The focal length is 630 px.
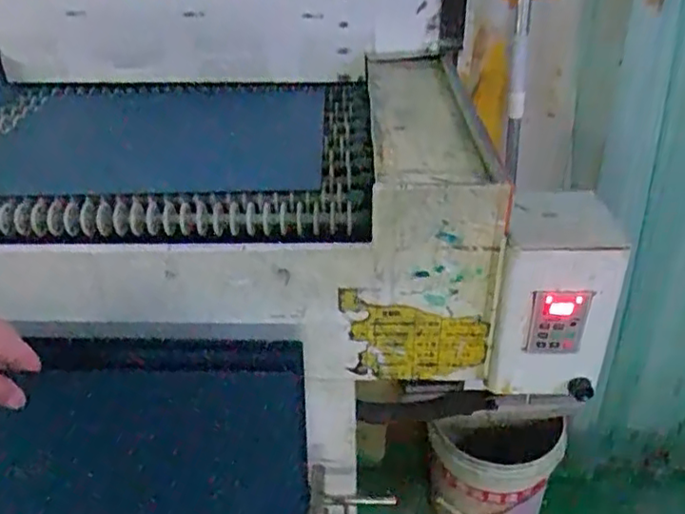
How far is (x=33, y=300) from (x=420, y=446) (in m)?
0.796

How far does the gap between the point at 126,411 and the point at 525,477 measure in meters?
0.841

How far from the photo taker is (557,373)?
0.703 m

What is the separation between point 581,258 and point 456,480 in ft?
2.454

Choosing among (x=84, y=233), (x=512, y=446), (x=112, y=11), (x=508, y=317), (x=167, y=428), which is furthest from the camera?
(x=512, y=446)

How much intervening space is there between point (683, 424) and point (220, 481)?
3.614 ft

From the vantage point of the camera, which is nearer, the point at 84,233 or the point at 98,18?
the point at 84,233

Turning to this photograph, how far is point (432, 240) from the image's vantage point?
0.644 meters

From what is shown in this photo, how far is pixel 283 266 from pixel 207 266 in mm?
82

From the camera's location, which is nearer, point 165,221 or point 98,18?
point 165,221

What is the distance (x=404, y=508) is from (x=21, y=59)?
118.2 centimetres

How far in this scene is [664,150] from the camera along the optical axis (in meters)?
1.104

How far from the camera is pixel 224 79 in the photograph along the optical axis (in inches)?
47.67

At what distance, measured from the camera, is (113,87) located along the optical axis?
4.014 feet

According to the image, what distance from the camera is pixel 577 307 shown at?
25.69 inches

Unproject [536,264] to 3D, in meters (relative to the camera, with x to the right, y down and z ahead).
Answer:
(0.197, 0.007, 0.638)

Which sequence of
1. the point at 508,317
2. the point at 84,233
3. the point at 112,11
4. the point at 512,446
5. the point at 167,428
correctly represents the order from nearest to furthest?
the point at 167,428 < the point at 508,317 < the point at 84,233 < the point at 112,11 < the point at 512,446

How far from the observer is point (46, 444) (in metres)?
0.616

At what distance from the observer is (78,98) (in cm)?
123.4

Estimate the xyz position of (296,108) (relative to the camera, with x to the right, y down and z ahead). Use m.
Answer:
(-0.081, -0.259, 1.095)

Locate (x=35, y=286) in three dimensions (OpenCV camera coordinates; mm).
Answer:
(-357, 34, 728)

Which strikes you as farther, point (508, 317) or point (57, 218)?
point (57, 218)

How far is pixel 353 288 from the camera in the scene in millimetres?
687
